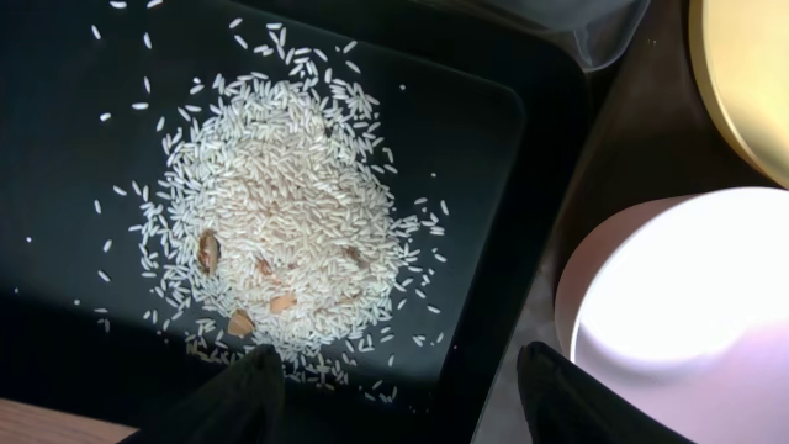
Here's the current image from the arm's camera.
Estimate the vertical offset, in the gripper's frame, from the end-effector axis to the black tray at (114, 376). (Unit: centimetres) It's 7.2 centimetres down in the gripper's frame.
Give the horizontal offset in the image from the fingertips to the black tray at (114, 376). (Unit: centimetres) Approximately 13.0 centimetres to the left.
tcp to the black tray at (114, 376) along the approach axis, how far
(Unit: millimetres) About 62 millimetres.
